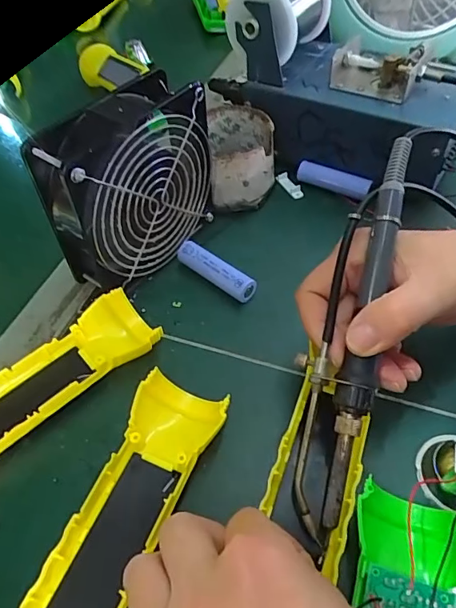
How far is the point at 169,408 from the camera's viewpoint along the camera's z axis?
0.888ft

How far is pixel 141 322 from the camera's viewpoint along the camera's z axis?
0.314m

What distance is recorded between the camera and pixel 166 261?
355 millimetres

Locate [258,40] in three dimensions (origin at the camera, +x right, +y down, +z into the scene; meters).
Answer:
(0.024, -0.209, 0.364)

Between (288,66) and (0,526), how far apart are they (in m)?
0.392

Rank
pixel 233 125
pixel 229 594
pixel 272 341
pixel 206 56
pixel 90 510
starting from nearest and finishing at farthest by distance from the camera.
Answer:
pixel 229 594, pixel 90 510, pixel 272 341, pixel 233 125, pixel 206 56

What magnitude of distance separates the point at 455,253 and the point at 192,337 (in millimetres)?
168

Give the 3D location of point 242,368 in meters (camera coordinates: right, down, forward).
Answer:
(0.009, 0.042, 0.297)

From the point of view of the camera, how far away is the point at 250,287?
1.061ft

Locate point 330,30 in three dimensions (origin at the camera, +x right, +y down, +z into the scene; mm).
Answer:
(96, -255, 429)

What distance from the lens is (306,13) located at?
0.394 m

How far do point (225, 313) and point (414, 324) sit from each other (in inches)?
5.57

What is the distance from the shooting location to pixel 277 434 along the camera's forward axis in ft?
0.876

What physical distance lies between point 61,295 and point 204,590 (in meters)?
0.242

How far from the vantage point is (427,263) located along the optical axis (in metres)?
0.233

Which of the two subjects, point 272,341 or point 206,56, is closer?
point 272,341

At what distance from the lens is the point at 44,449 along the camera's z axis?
0.269 meters

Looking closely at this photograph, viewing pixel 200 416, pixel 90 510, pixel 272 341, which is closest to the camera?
pixel 90 510

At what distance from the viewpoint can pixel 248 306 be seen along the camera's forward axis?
33.0 cm

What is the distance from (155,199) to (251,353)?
12.1cm

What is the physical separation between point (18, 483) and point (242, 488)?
125 millimetres

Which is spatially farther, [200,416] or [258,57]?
[258,57]

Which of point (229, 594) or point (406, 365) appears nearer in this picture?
point (229, 594)
